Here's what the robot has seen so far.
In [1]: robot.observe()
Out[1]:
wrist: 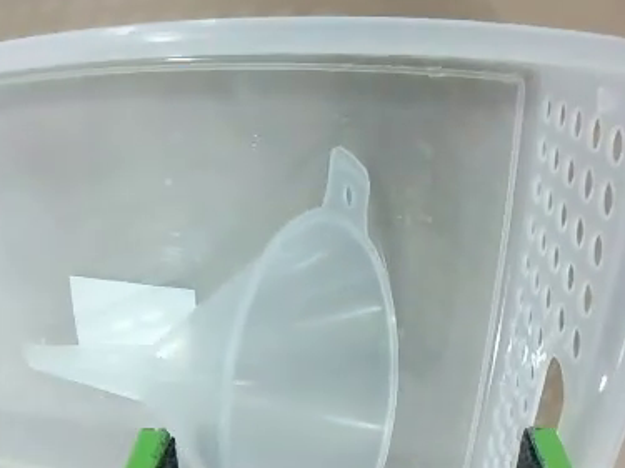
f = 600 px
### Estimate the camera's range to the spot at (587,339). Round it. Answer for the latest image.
The spot at (587,339) lies at roughly 5 inches from the camera.

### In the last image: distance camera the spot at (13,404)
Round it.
The camera depth at the spot at (13,404) is 10 inches.

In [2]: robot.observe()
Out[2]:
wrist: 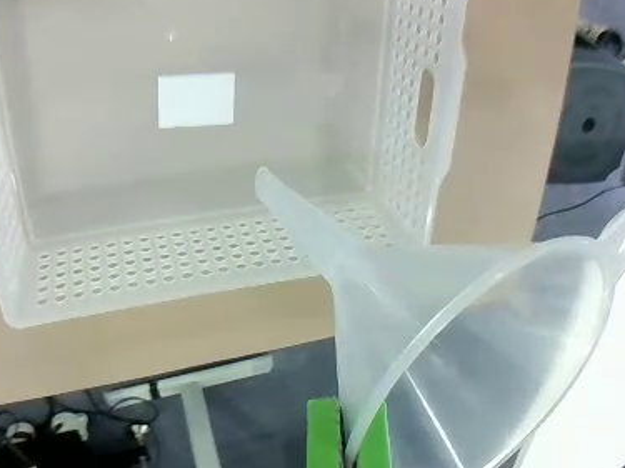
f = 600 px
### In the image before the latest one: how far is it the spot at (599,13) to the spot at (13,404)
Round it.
The vector from the spot at (599,13) to the spot at (13,404) has a length of 11 inches.

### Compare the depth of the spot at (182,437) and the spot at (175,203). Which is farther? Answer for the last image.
Comparing the spot at (175,203) and the spot at (182,437), the more distant object is the spot at (182,437).

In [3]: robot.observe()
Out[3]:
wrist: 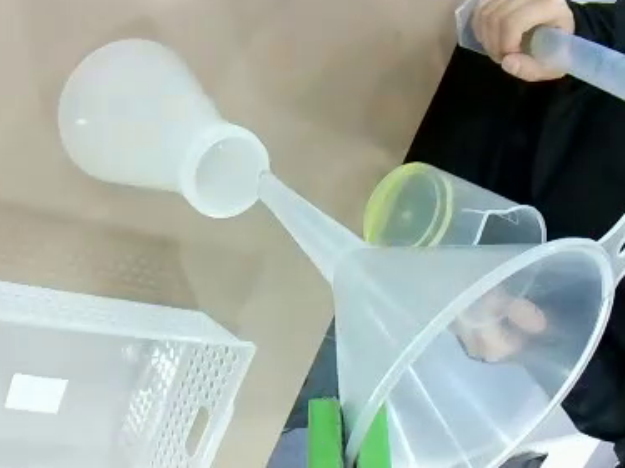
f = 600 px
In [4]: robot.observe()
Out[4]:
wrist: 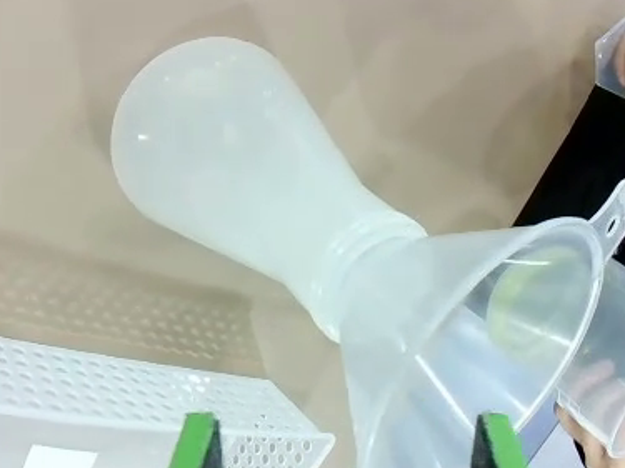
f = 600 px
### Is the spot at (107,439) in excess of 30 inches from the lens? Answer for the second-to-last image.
no

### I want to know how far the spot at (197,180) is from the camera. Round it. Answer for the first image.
The spot at (197,180) sits 8 inches from the camera.

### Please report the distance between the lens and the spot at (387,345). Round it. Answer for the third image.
Along the camera's viewing axis, the spot at (387,345) is 5 inches out.

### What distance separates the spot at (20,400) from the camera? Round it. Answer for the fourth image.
The spot at (20,400) appears at a camera distance of 10 inches.

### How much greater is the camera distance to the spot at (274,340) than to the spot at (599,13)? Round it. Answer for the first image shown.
The additional distance from the camera to the spot at (274,340), beyond the spot at (599,13), is 2 inches.

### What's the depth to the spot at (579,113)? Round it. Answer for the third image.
The spot at (579,113) is at a depth of 22 inches.

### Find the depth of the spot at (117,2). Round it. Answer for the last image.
The spot at (117,2) has a depth from the camera of 10 inches.

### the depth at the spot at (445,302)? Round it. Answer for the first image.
Relative to the camera, the spot at (445,302) sits at a depth of 8 inches.

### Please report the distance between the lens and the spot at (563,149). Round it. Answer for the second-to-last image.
The spot at (563,149) lies at roughly 22 inches from the camera.

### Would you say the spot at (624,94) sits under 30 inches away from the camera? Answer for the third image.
yes

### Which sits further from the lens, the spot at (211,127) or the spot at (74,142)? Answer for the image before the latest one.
When the spot at (74,142) and the spot at (211,127) are compared by camera distance, the farther is the spot at (74,142).

